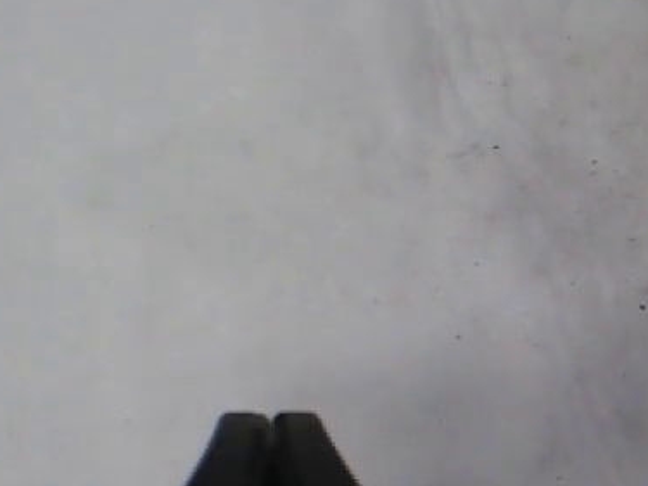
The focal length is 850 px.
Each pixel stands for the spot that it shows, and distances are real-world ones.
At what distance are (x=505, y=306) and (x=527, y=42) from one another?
0.089 m

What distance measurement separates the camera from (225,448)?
0.100m

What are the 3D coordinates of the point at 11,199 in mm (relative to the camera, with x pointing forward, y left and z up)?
(285, 107, 15)

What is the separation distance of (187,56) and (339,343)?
115 millimetres

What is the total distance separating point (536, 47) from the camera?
0.283 metres

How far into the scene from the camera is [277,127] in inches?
11.16

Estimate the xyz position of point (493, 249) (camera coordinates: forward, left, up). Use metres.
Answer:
(0.263, -0.051, -0.002)

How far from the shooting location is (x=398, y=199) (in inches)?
10.67

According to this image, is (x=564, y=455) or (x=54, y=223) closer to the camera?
(x=564, y=455)

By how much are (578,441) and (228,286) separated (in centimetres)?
11.0

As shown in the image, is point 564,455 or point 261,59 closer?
point 564,455

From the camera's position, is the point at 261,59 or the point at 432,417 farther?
the point at 261,59

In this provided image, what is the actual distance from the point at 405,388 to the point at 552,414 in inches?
1.60

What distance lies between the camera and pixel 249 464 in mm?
96

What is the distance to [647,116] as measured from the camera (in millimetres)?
272

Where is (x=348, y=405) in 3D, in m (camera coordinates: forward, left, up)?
(0.253, -0.007, -0.048)

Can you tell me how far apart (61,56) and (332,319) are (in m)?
0.139

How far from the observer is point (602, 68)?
278mm

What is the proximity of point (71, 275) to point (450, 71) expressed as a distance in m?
0.141

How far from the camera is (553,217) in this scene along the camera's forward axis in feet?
0.867

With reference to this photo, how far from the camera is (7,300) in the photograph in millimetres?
274
